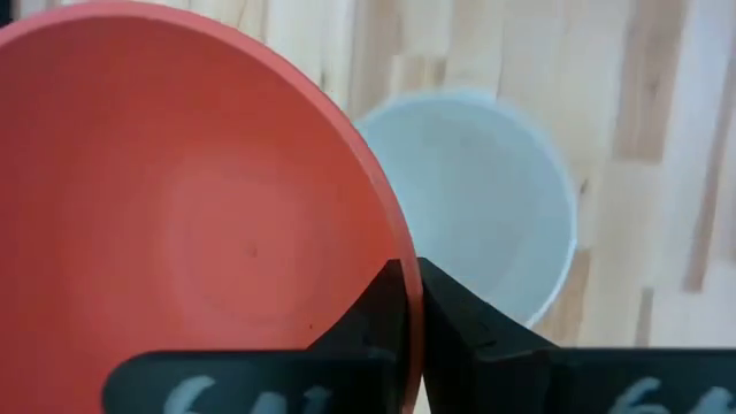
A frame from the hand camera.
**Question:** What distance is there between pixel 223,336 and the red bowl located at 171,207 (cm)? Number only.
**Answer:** 5.3

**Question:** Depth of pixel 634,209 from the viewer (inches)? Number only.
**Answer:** 11.7

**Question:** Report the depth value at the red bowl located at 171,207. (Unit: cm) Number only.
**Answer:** 13.9

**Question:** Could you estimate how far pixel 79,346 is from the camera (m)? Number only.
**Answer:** 0.133

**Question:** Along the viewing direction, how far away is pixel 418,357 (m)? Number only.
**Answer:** 0.085

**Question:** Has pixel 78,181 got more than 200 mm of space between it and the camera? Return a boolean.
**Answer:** false

